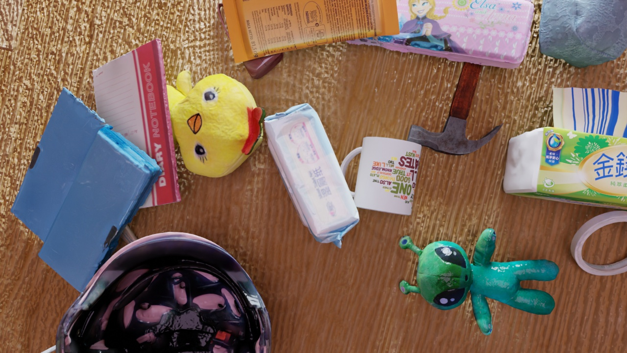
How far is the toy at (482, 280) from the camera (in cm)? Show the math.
Edge pixels: (401, 237), (550, 313)
Physical size ≈ 21.4 cm
Size in the image = √((550 - 401)² + (313 - 237)²) = 167 px
Focal length ≈ 450 px
Depth = focal length · physical size / size in the image = 450 · 21.4 / 167 = 57.7 cm
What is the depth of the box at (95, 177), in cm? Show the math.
Edge pixels: (129, 140), (38, 256)
Physical size ≈ 19.5 cm
Size in the image = √((129 - 38)² + (256 - 140)²) = 147 px
Depth = focal length · physical size / size in the image = 450 · 19.5 / 147 = 59.7 cm
